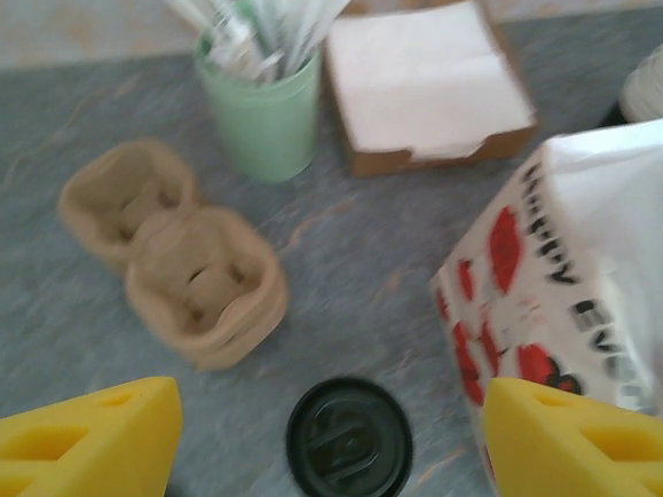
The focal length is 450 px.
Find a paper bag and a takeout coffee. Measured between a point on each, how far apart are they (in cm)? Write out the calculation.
Paper bag: at (583, 254), depth ~ 20.9 cm
Takeout coffee: at (348, 443), depth ~ 29.8 cm
Difference in the image plane ~ 16.7 cm
Depth difference = 29.8 - 20.9 = 8.9 cm
Total distance = sqrt(difference in the image plane**2 + depth difference**2) = sqrt(16.7**2 + 8.9**2) = 18.9 cm
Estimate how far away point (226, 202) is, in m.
0.49
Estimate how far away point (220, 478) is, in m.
0.39
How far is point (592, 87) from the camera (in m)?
0.58
